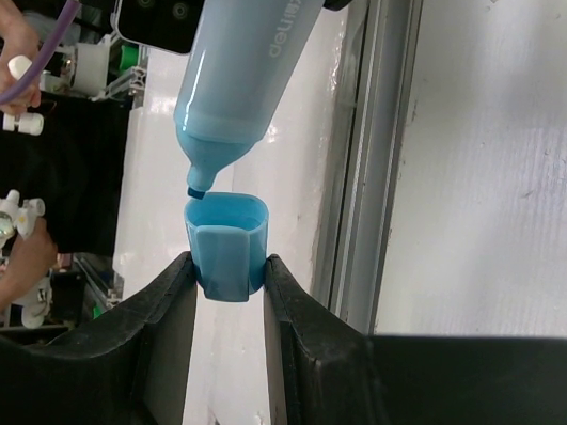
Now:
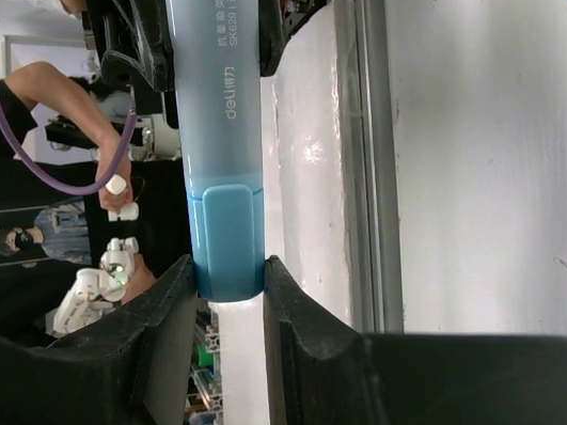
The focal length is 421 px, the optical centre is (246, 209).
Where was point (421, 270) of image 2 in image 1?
[406, 287]
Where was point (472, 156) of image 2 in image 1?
[501, 183]
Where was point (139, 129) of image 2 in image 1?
[59, 55]
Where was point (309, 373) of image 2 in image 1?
on the gripper
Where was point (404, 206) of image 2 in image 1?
[398, 216]
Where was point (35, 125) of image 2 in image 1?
out of view
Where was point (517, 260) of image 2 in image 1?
[533, 301]
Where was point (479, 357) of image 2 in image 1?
on the gripper
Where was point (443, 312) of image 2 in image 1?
hidden
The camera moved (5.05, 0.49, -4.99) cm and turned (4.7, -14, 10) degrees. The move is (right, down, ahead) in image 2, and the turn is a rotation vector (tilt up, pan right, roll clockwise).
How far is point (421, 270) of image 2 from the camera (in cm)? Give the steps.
Match in image 1: (406, 287)
Lens distortion: small
Corrected for the turn = (406, 287) rotated by (-4.7, 14, -10) degrees = (560, 293)
Shift in x = 560 - 421 = 139 px
Pixels from centre = 560 - 246 = 314 px
Depth = (focal length · move right - pixels from centre · move ahead) / shift = (421 · 5.05 - 314 · (-4.99)) / 139 = (2126.05 - (-1566.86)) / 139 = 3692.91 / 139 = 26.6 cm
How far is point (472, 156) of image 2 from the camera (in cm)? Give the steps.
Match in image 1: (501, 183)
Lens distortion: small
Corrected for the turn = (501, 183) rotated by (-4.7, 14, -10) degrees = (659, 153)
Shift in x = 659 - 472 = 187 px
Pixels from centre = 659 - 246 = 413 px
Depth = (focal length · move right - pixels from centre · move ahead) / shift = (421 · 5.05 - 413 · (-4.99)) / 187 = (2126.05 - (-2060.87)) / 187 = 4186.92 / 187 = 22.4 cm
